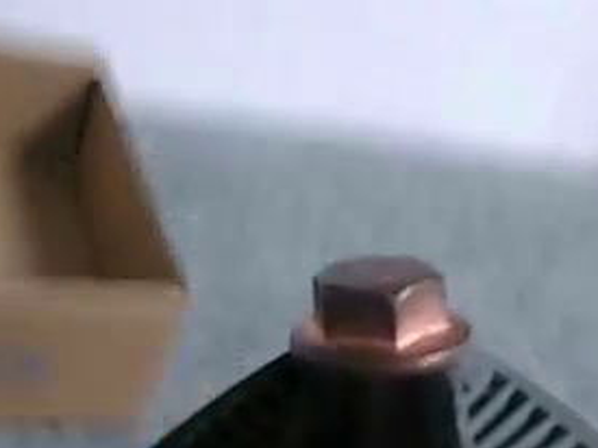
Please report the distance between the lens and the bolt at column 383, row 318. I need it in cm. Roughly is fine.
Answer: 12cm
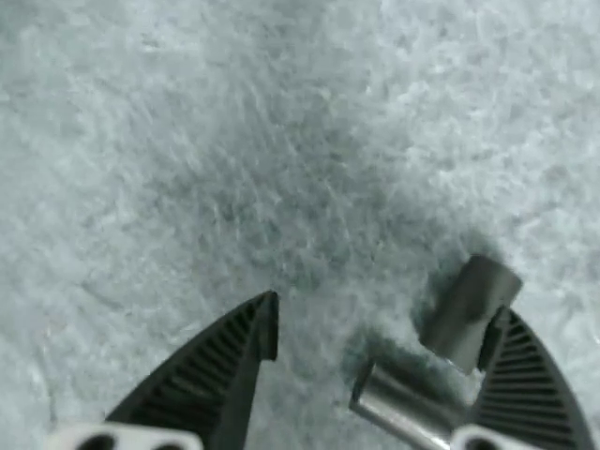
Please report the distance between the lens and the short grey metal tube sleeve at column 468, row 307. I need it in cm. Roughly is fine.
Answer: 13cm
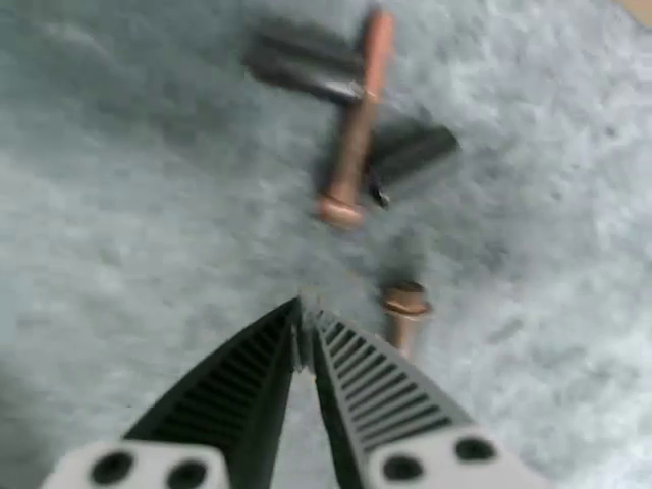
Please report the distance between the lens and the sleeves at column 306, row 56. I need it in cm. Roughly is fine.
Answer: 16cm
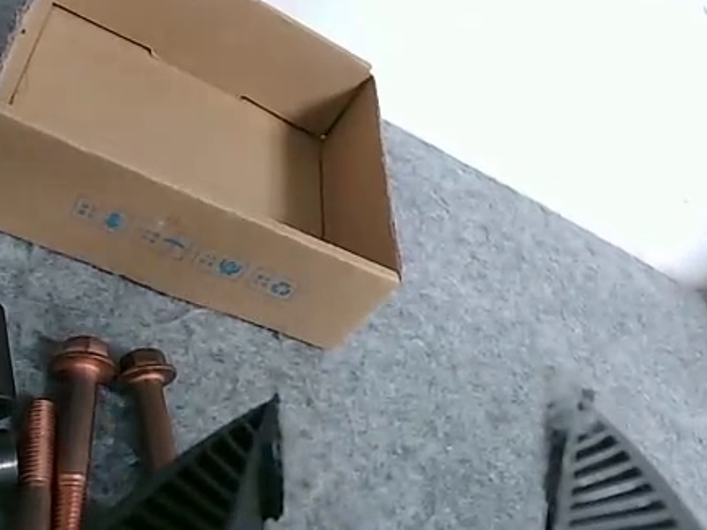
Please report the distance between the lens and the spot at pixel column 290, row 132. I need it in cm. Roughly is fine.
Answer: 40cm
